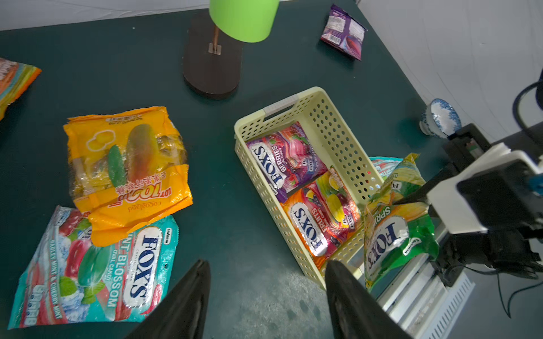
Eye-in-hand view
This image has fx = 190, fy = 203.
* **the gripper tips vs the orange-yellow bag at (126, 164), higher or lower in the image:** lower
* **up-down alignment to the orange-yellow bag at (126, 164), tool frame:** 3 cm down
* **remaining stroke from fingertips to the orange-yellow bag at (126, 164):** 18 cm
